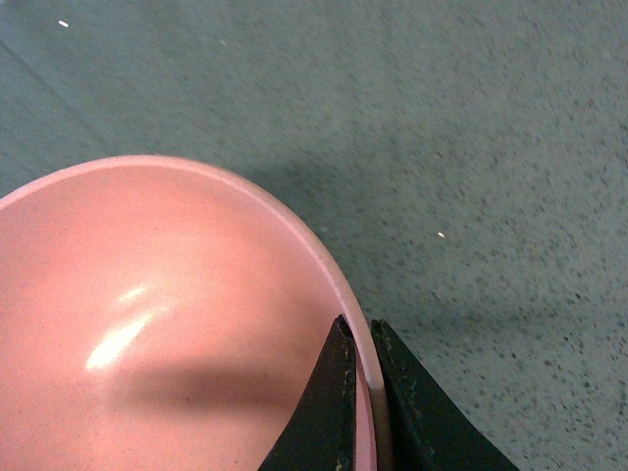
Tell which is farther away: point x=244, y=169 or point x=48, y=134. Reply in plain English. Depth comparison of point x=244, y=169 and point x=48, y=134: the farther is point x=48, y=134.
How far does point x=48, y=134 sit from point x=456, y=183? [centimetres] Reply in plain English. Between point x=456, y=183 and point x=48, y=134, the distance is 32.8 centimeters.
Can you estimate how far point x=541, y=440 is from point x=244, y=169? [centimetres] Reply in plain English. A string stretched from point x=244, y=169 to point x=541, y=440 would measure 21.8 centimeters.
